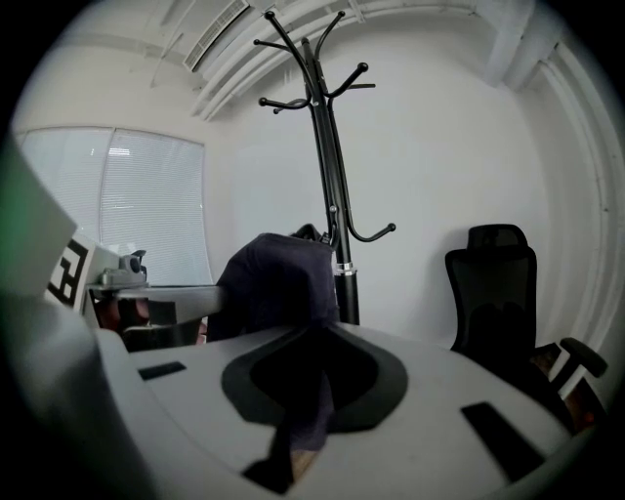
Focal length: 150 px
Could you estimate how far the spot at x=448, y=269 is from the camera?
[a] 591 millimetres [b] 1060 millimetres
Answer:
[a]
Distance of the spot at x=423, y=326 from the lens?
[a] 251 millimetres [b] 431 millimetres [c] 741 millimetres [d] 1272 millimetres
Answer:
[c]
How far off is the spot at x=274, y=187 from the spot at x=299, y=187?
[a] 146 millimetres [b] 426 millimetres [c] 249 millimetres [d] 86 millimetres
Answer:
[c]
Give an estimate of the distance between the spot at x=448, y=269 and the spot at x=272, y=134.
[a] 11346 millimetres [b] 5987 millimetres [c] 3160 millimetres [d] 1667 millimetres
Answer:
[d]
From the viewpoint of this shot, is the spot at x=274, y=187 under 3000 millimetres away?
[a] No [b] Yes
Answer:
[b]
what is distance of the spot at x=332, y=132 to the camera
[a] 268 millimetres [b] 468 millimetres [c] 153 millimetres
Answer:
[a]
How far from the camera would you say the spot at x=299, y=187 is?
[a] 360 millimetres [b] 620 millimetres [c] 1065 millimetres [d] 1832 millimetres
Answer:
[c]
